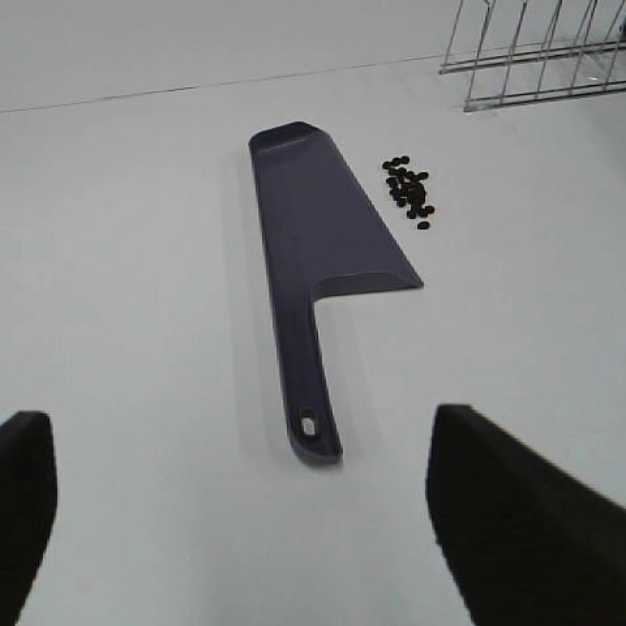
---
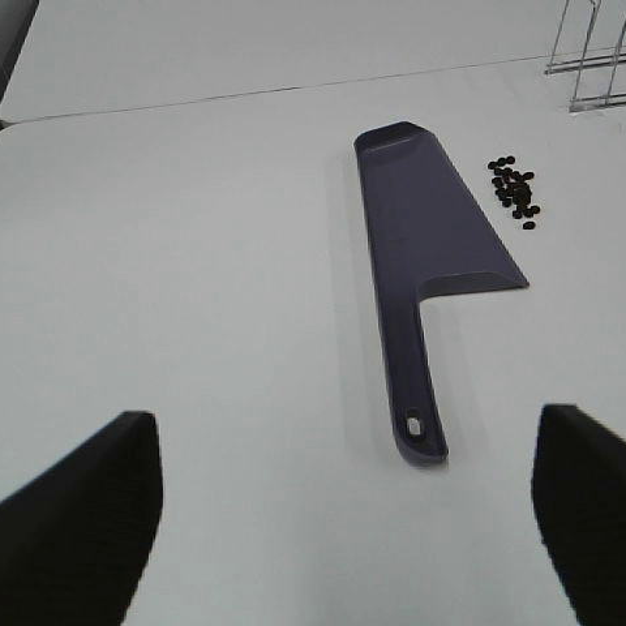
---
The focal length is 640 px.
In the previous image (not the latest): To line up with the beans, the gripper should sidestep right.
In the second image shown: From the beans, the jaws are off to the left as seen in the photo.
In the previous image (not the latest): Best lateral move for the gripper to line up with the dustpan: right.
